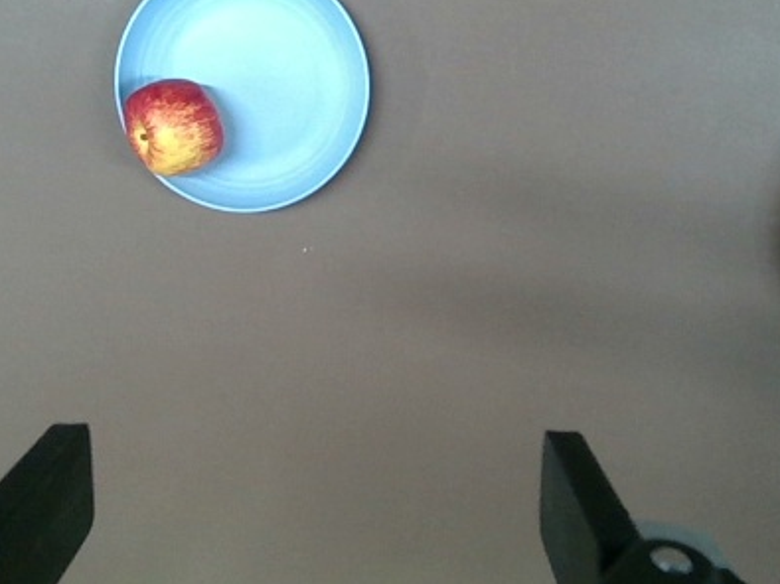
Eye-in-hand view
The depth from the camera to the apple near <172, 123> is 559mm.
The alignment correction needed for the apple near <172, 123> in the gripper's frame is 131mm to the left and 73mm up.
